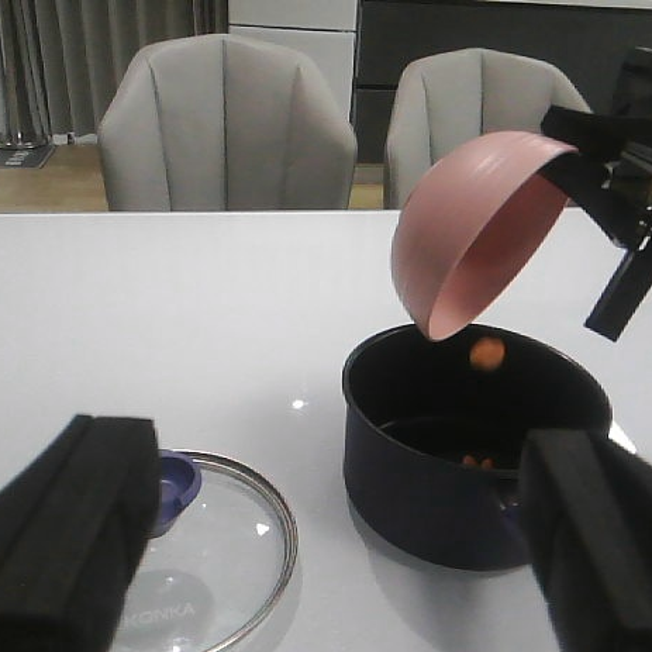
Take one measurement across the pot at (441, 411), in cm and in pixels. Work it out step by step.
Real size ~ 17.2 cm
Edge pixels: (387, 540), (514, 334)
Apparent size = sqrt((514 - 387)**2 + (540 - 334)**2) = 242 px
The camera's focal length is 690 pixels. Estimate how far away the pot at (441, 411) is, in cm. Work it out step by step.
Depth = focal length * real size / apparent size = 690 * 17.2 / 242 = 49.0 cm
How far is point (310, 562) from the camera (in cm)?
42.1
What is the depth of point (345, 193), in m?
1.348
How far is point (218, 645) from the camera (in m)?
0.359
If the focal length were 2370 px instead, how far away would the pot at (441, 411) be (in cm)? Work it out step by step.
Depth = focal length * real size / apparent size = 2370 * 17.2 / 242 = 168.4 cm
